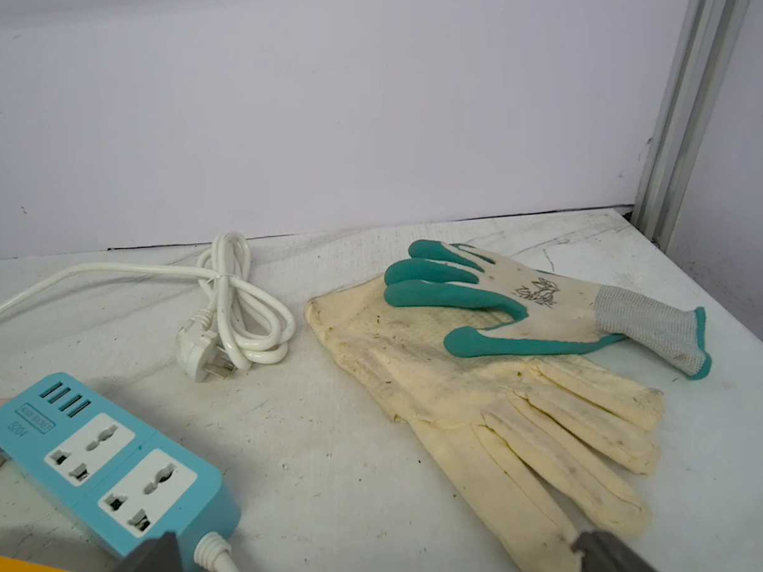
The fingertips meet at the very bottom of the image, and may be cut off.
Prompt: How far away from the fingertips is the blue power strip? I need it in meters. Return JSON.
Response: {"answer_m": 0.161}

